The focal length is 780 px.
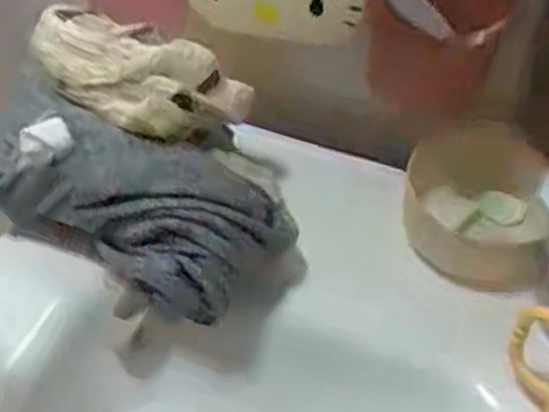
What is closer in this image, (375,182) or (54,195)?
(54,195)

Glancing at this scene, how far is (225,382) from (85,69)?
0.730 ft

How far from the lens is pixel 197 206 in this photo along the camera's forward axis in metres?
0.466

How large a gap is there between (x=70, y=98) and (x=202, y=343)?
0.588 feet

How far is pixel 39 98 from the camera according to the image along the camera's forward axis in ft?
1.656

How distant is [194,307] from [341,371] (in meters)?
0.104

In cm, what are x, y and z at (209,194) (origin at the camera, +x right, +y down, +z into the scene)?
(-3.9, -0.7, 46.8)

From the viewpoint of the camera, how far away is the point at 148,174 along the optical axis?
470 mm

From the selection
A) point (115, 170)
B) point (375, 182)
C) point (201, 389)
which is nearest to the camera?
point (115, 170)

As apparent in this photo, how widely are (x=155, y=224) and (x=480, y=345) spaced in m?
0.211

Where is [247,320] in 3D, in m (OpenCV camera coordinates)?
(-0.018, 0.074, 0.505)

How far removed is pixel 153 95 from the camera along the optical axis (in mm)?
482

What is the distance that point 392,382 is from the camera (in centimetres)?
49.9

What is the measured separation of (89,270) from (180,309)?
0.065 m

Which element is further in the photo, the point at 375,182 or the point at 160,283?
the point at 375,182

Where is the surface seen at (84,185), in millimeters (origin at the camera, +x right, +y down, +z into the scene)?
(-116, -13, 481)

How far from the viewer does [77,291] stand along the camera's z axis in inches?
20.45

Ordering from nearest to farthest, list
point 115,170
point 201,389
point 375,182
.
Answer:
point 115,170 → point 201,389 → point 375,182

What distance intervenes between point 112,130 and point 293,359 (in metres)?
0.186

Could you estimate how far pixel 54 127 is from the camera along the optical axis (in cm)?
49.2

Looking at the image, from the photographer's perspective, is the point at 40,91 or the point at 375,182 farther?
the point at 375,182

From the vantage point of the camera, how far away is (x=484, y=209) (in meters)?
0.566

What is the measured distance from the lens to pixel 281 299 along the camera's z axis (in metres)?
0.497
